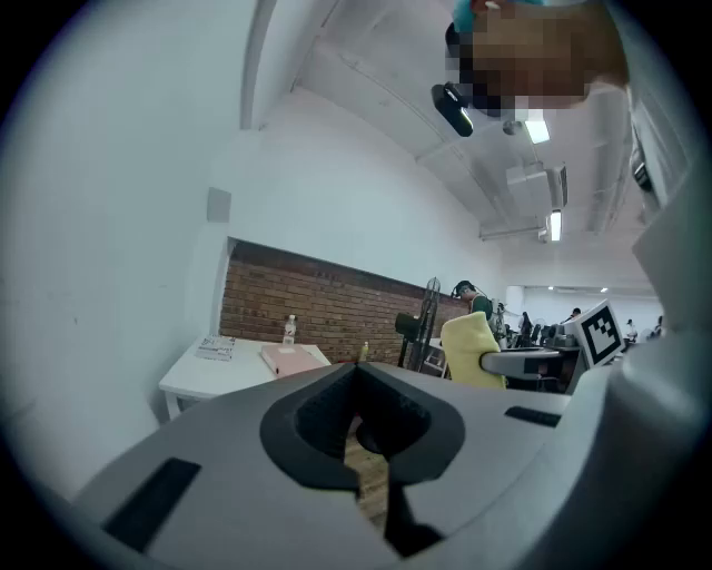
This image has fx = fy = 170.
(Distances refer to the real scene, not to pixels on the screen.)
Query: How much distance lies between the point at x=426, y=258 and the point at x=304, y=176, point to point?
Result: approx 166.6cm
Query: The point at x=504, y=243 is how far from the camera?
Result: The depth is 354.3cm.
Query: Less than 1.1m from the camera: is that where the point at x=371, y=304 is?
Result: No.
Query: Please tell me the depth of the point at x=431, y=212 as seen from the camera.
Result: 209.8cm, roughly.
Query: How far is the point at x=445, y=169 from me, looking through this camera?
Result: 203.0cm from the camera.
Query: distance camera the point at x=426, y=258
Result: 203.8cm or so.
